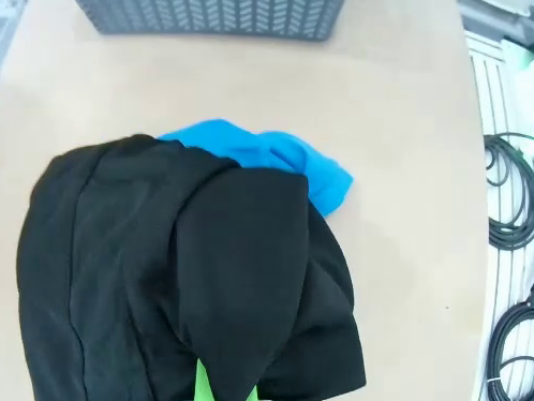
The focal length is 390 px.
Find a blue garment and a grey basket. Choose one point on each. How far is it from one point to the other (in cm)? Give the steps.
Blue garment: at (281, 151), depth ≈ 33.7 cm
Grey basket: at (277, 17), depth ≈ 34.6 cm
Difference across the image ≈ 15.3 cm
Depth difference = 34.6 - 33.7 = 0.9 cm
Total distance = √(difference across the image² + depth difference²) = √(15.3² + 0.9²) = 15.3 cm
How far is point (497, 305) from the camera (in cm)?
46.7
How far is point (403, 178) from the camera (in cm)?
35.8
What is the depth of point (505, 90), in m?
0.495
